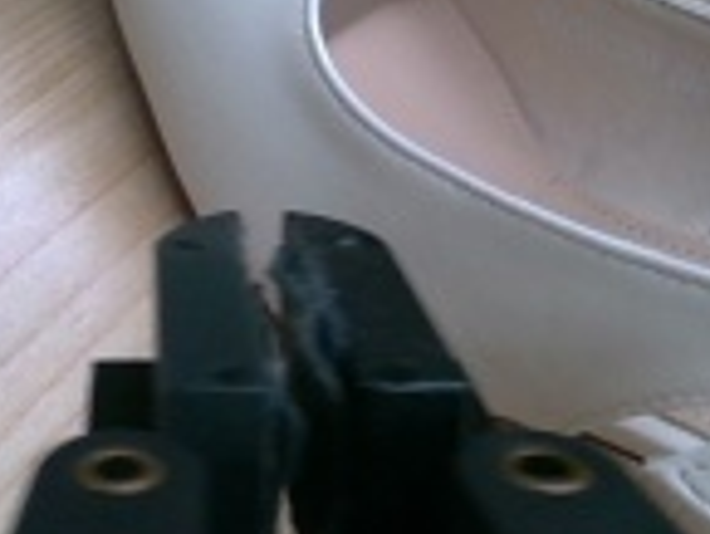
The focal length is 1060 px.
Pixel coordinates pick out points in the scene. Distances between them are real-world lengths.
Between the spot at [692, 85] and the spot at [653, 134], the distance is 1 centimetre.
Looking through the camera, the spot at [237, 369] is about 8 centimetres away.
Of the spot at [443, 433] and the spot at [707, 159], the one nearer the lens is the spot at [443, 433].
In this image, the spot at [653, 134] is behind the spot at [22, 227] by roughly 3 centimetres.
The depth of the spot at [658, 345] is 13 centimetres.
